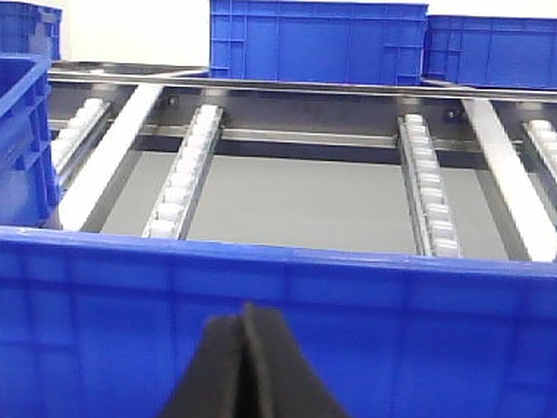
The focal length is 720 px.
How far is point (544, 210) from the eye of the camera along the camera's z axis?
0.796 metres

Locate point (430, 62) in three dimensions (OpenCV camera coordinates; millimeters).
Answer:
(367, -357, 1770)

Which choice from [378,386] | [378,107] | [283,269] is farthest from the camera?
[378,107]

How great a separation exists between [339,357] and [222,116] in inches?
27.12

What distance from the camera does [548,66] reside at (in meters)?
1.780

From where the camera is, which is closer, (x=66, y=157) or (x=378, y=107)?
(x=66, y=157)

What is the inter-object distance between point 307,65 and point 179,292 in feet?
3.526

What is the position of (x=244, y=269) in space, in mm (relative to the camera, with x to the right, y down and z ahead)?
(-20, 35, 427)

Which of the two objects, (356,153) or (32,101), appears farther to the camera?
(356,153)

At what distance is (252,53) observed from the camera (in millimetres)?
1446

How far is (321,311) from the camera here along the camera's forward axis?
43.8 cm

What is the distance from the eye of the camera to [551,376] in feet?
1.489

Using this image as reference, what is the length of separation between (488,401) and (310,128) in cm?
68.9

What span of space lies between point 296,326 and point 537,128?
28.44 inches

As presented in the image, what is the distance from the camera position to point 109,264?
0.432 metres

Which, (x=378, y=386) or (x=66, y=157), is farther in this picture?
(x=66, y=157)

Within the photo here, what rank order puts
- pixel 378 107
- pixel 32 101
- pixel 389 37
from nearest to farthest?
pixel 32 101 < pixel 378 107 < pixel 389 37

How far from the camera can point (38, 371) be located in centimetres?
47.8

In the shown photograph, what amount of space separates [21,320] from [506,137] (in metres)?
0.722

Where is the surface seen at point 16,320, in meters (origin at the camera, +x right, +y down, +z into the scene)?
(-0.168, 0.071, 0.458)

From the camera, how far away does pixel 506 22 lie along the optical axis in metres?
1.747

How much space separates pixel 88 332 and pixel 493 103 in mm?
790

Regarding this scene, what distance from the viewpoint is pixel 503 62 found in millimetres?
1775
